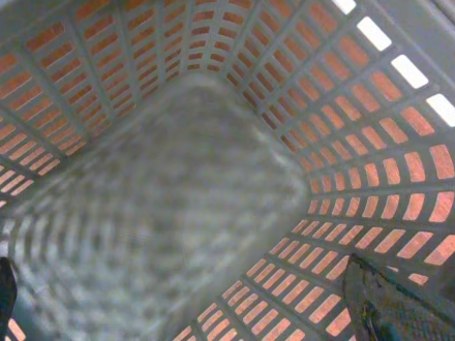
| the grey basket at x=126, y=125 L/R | left |
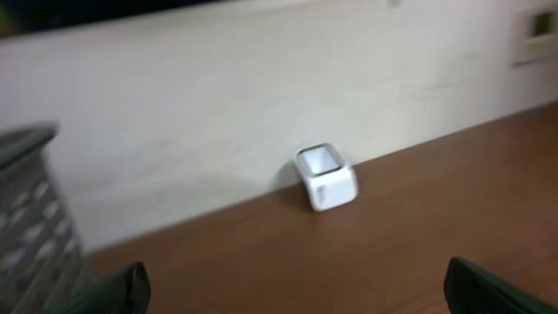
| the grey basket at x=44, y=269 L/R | left |
